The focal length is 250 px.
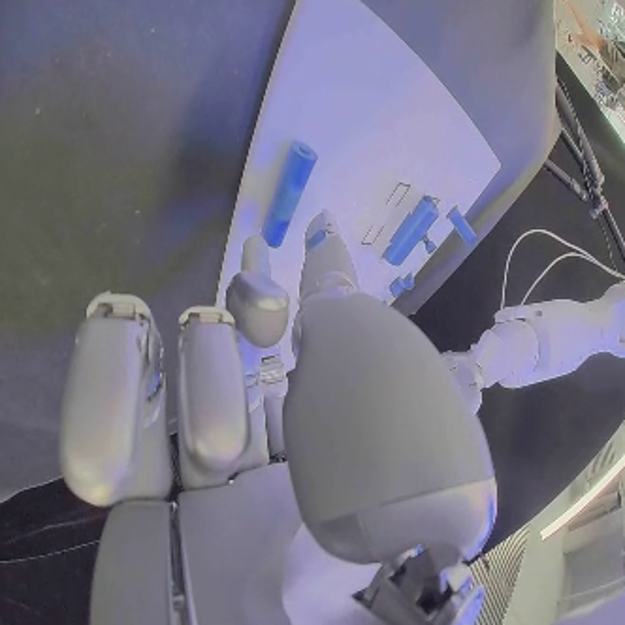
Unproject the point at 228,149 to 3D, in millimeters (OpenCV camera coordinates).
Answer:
(-39, -60, 105)

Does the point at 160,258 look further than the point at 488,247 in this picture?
No

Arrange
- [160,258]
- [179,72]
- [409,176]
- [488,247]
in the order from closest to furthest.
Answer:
[179,72] < [160,258] < [409,176] < [488,247]

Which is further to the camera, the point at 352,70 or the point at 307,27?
the point at 352,70

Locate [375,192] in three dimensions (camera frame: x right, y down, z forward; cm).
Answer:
(4.8, -7.2, 18.1)

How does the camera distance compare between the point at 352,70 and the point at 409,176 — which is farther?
the point at 409,176

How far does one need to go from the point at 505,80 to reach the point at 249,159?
0.249 metres

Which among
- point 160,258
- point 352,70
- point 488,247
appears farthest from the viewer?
point 488,247

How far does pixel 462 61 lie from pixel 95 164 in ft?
0.720

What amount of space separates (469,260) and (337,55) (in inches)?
31.39

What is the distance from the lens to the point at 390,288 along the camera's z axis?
371mm

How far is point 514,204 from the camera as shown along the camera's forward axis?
582 mm

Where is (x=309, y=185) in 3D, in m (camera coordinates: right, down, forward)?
(-0.002, -0.060, 0.144)

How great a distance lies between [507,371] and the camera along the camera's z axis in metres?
0.333

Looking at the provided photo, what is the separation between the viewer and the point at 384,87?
116 mm

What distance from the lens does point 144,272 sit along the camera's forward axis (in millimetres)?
124

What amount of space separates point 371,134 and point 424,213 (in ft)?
0.276

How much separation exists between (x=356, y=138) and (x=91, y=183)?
0.136m

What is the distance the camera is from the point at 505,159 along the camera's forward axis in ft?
0.957

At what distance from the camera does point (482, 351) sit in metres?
0.358

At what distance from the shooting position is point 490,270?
0.676m

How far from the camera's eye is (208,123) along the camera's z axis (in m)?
0.090

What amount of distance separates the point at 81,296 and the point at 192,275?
2.71 inches
